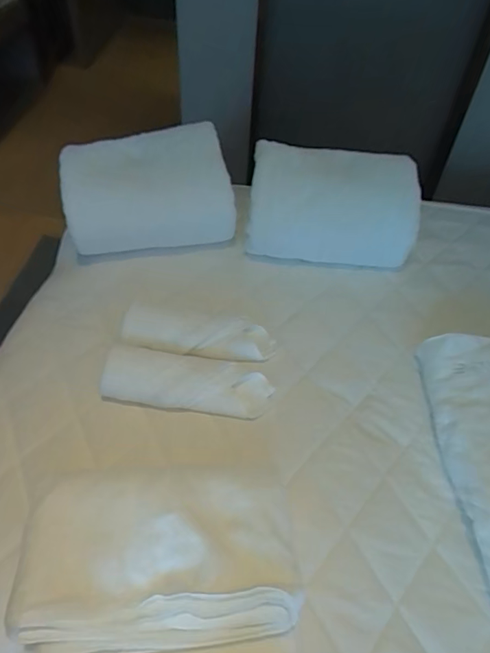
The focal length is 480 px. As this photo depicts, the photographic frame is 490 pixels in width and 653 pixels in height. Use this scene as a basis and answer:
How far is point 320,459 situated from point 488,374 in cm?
25.7

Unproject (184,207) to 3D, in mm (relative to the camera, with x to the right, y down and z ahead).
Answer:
(-98, -195, 782)

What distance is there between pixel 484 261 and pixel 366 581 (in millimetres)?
618

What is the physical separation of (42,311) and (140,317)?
173 mm

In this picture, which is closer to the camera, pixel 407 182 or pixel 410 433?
pixel 410 433

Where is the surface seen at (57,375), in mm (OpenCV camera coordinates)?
(-263, 69, 668)

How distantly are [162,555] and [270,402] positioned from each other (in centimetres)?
25.8

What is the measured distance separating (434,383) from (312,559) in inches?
11.36

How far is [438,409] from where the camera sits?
63.2cm

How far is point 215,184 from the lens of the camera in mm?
791

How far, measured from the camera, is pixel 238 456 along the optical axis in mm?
597

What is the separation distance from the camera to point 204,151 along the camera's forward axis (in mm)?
798

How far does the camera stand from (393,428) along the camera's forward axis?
656 mm

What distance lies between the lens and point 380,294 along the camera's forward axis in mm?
811

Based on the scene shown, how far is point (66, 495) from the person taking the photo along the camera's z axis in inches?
18.78

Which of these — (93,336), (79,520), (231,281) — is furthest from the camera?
(231,281)

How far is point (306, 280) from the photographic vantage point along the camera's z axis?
2.688 feet

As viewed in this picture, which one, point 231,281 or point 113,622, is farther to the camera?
point 231,281

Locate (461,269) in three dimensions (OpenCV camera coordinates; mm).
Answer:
(392, -103, 865)

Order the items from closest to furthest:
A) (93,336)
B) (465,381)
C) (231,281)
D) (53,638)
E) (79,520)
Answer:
1. (53,638)
2. (79,520)
3. (465,381)
4. (93,336)
5. (231,281)

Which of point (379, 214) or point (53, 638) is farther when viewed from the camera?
point (379, 214)

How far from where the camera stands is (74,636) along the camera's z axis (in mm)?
413

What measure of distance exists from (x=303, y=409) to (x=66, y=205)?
508 mm
